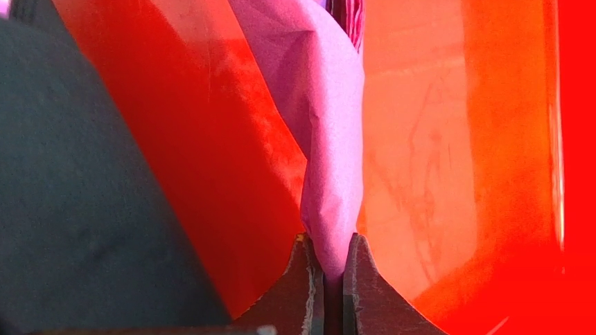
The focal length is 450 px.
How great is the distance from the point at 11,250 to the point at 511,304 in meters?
0.269

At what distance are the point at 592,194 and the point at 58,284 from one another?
308 mm

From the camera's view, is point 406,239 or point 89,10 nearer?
point 89,10

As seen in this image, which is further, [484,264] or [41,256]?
[484,264]

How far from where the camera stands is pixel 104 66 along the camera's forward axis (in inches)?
5.14

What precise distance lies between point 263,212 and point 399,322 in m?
0.092

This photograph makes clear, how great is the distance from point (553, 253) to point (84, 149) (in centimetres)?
30.4

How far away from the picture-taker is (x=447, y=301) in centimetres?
23.1

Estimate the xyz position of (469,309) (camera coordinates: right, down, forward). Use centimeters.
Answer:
(9.7, 8.1, 24.4)

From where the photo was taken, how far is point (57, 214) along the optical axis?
10.4cm

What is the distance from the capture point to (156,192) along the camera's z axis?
0.121 meters

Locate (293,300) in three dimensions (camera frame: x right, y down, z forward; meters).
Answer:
(-0.001, 0.026, 0.088)

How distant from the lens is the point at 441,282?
22.7 cm

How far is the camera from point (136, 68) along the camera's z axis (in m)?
0.136

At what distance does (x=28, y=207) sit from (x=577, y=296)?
31.6cm

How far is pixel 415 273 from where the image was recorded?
0.215m

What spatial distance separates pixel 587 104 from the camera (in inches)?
10.80

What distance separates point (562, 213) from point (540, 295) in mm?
61

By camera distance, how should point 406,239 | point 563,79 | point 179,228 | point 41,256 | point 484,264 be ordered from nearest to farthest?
point 41,256 → point 179,228 → point 406,239 → point 484,264 → point 563,79

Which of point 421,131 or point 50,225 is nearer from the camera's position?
point 50,225

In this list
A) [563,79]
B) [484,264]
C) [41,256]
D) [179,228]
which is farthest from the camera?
[563,79]

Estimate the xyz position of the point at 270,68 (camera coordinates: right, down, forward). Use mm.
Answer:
(-6, -24, 112)

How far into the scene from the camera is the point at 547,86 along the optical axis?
0.280 meters
